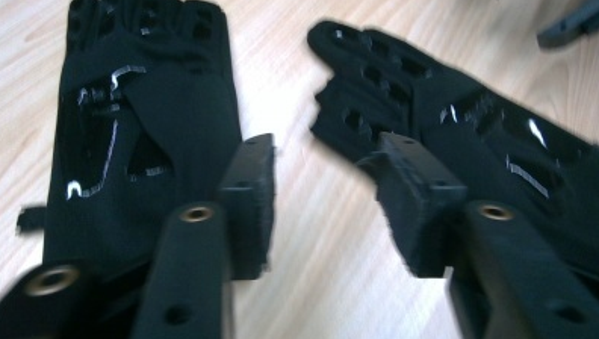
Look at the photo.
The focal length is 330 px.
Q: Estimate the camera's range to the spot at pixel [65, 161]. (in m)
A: 0.164 m.
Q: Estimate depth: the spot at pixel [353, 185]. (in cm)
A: 18.0 cm.
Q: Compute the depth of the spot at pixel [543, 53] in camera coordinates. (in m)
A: 0.230 m.
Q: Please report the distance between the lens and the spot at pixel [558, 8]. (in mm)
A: 254 mm.
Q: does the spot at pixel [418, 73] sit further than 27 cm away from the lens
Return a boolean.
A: False
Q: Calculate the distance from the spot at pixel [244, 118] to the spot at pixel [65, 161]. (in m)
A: 0.093 m.
